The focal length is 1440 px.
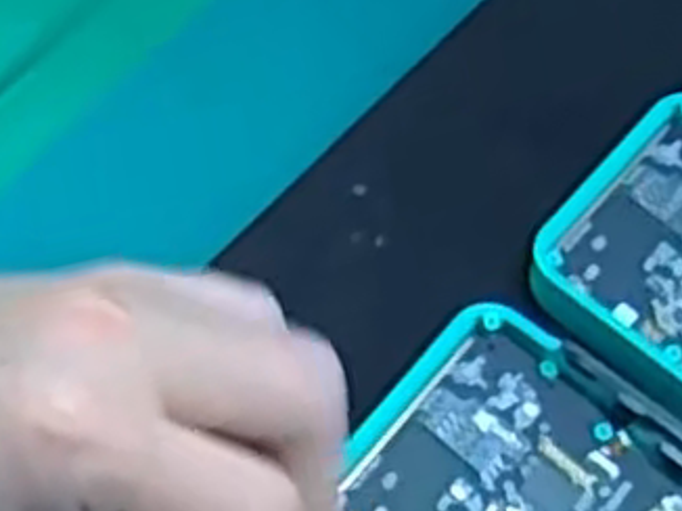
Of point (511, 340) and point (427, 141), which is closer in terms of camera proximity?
point (511, 340)

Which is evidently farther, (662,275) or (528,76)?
(528,76)

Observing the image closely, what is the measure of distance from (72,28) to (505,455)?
0.566ft

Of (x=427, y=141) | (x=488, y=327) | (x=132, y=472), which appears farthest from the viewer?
(x=427, y=141)

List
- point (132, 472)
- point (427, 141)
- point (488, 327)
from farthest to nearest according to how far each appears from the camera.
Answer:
1. point (427, 141)
2. point (488, 327)
3. point (132, 472)

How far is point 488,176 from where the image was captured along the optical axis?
409 millimetres

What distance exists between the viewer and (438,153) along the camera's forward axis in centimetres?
40.8

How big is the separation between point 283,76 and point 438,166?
0.057 metres

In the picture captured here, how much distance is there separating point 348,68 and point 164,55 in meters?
0.056

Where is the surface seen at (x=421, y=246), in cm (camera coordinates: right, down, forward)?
(2.2, -0.3, 39.6)

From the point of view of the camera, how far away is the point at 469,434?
361 millimetres

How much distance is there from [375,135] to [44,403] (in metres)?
0.159

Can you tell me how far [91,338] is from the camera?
0.286m

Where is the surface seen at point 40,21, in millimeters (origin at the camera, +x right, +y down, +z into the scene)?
(-87, -68, 411)

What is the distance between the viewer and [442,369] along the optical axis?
1.201ft

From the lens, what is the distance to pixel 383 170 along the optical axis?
402 mm

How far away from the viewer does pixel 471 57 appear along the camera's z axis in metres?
0.424

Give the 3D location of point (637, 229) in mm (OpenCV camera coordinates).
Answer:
(78, -7, 392)

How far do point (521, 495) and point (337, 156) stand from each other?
10.5 centimetres

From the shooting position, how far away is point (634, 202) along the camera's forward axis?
0.394m

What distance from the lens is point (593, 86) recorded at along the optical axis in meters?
0.424

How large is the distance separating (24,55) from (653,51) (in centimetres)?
18.1
